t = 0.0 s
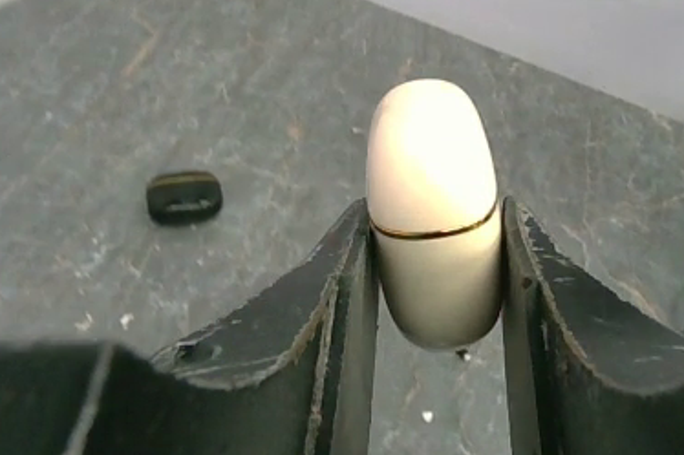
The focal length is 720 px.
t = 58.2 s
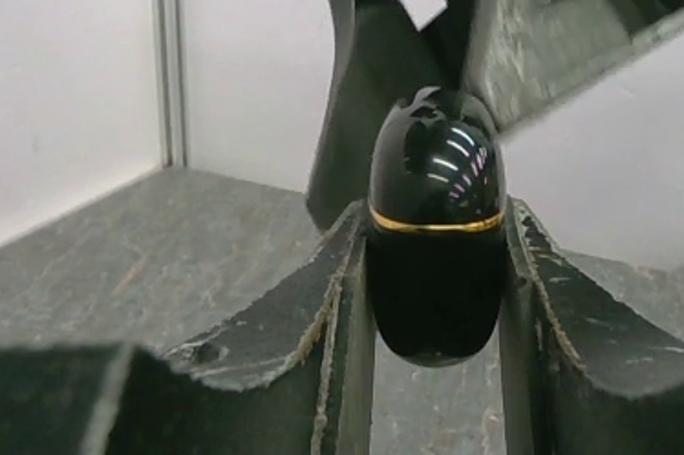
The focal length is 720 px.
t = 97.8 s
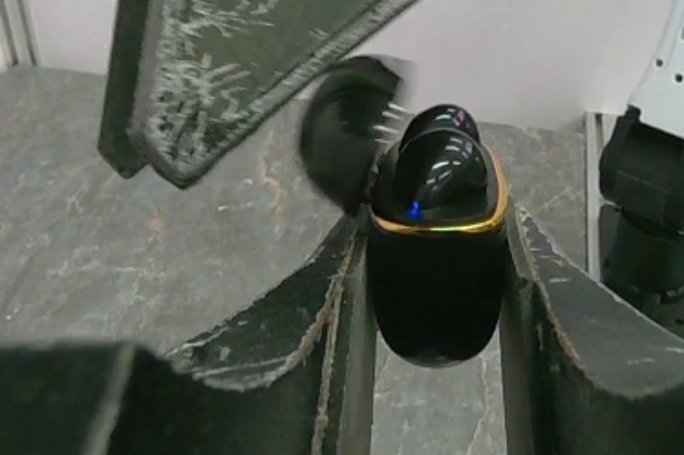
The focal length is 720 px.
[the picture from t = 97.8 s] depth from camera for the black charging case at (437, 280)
115 mm
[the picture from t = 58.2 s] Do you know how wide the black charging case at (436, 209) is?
24 mm
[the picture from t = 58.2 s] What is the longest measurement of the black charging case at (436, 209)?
52 mm
